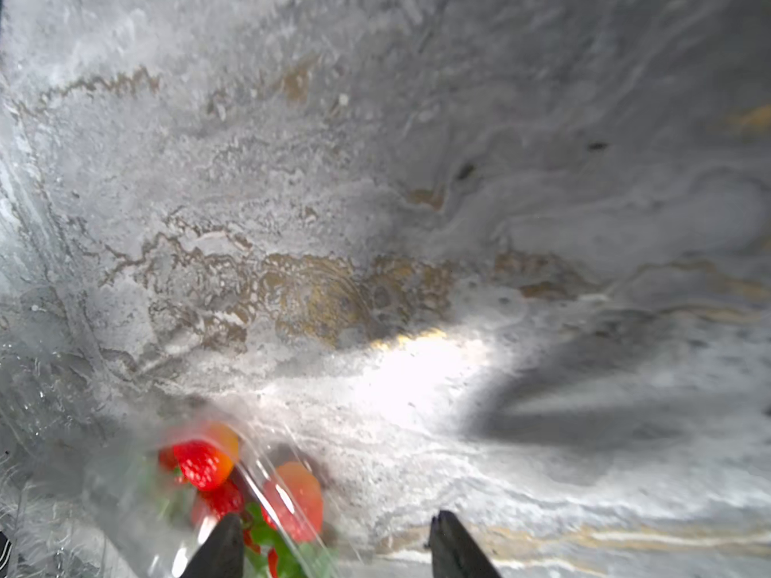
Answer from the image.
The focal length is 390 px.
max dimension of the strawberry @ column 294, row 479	33 mm
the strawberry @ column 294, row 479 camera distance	156 mm
